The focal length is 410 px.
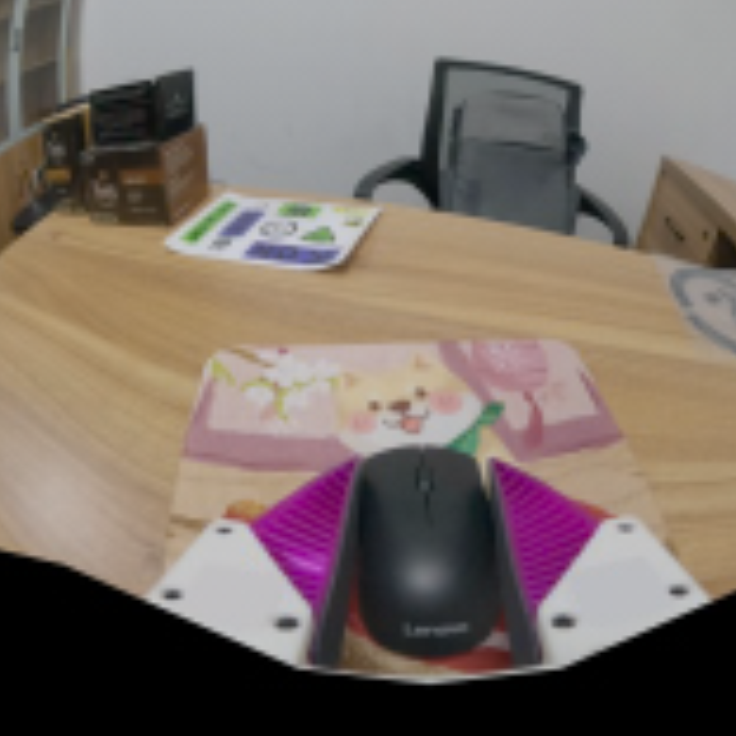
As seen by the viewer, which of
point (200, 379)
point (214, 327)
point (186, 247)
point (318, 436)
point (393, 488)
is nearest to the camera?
point (393, 488)

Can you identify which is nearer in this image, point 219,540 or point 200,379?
point 219,540

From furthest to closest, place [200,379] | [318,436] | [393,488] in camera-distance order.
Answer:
[200,379] > [318,436] > [393,488]

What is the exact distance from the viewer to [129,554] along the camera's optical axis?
0.560 ft

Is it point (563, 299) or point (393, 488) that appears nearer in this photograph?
point (393, 488)

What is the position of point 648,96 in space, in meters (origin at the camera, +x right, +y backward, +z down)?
(0.977, -0.969, -0.946)

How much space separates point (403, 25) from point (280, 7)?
20.17 inches

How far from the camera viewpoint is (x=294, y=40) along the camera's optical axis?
119.1cm

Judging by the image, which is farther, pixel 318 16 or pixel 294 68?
pixel 294 68

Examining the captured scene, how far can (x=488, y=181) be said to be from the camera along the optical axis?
2.784 ft

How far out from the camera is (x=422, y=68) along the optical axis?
3.855ft

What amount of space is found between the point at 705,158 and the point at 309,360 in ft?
5.57

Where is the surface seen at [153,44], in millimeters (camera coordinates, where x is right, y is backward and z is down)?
(-1116, -1270, -1429)

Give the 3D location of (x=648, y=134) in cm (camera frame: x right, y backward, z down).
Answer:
(101.0, -106.6, -83.4)

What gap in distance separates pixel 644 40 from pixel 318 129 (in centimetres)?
131.4

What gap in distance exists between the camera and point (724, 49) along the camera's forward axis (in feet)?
2.24

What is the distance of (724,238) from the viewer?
0.59 meters

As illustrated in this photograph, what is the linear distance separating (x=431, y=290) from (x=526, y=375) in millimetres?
112

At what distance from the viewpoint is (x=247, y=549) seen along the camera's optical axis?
100 mm

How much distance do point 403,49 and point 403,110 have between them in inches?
9.58

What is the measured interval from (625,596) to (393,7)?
161.4 cm

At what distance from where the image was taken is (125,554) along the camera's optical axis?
170mm

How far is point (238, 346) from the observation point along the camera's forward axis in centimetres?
28.0
